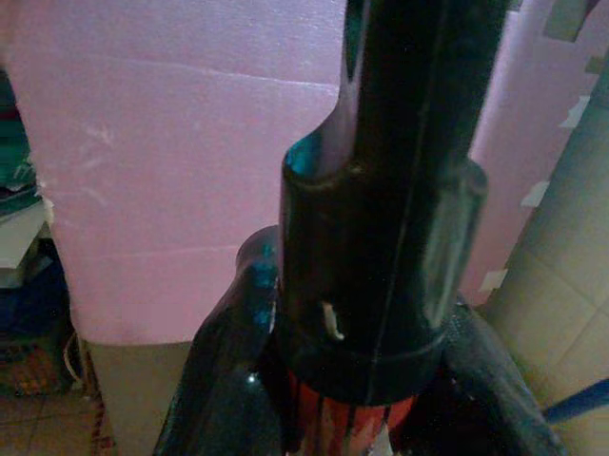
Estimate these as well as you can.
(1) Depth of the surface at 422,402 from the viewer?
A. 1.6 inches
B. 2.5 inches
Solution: B
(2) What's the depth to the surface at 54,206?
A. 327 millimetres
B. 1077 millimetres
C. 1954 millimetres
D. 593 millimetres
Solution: A
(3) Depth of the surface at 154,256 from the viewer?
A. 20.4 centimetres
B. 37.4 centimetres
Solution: B
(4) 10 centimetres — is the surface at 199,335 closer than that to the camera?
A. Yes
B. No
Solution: A
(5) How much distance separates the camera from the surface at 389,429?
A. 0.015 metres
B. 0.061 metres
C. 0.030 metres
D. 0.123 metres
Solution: B
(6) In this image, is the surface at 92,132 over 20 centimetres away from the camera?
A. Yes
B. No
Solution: A
